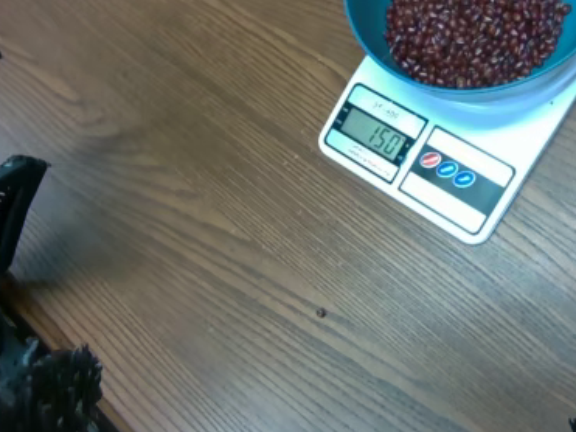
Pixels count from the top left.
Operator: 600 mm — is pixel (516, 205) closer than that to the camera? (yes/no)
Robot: yes
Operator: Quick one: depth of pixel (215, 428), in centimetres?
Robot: 42.6 cm
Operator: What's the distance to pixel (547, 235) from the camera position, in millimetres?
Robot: 338 mm
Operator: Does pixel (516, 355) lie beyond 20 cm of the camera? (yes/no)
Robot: yes
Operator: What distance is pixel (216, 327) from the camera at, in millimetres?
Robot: 438 mm
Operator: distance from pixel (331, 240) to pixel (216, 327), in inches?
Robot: 4.9 in
